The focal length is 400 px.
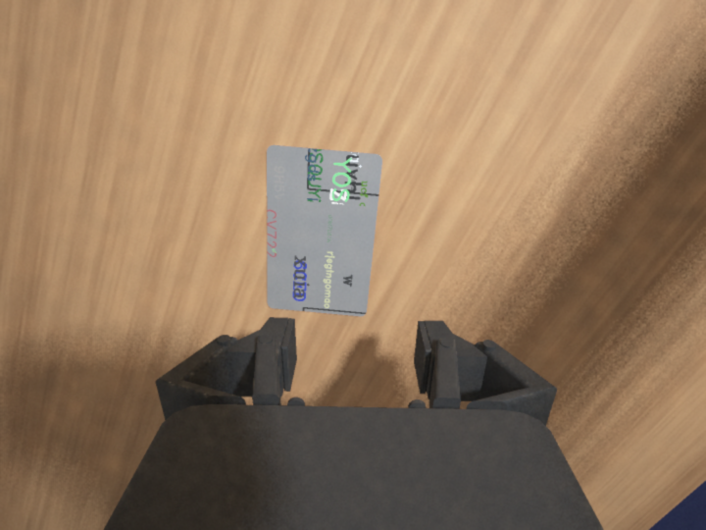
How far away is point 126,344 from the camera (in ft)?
0.76

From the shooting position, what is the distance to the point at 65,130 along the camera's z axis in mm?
188

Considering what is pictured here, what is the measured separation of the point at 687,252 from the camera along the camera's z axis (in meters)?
0.20

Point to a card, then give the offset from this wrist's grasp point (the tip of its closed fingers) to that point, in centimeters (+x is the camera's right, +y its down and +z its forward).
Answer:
[321,228], offset (-1.7, -4.9, 3.5)

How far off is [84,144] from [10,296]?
104mm

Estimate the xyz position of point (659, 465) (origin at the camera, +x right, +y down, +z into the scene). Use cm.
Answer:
(19.2, 12.6, 25.1)

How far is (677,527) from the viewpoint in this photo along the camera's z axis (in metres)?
1.50

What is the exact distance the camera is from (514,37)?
165mm

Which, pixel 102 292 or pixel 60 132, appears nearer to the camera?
pixel 60 132

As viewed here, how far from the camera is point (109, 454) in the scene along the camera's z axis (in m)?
0.27

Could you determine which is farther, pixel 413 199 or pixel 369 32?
pixel 413 199

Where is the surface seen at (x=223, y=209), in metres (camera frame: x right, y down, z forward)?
(-0.065, -0.028, 0.199)

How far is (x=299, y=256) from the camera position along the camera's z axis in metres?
0.21

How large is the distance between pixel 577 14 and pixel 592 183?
7.1 centimetres

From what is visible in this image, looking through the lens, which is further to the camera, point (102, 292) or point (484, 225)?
point (102, 292)

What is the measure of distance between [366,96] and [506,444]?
14.5 cm

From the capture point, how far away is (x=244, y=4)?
16.5 centimetres

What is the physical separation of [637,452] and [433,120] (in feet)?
0.78
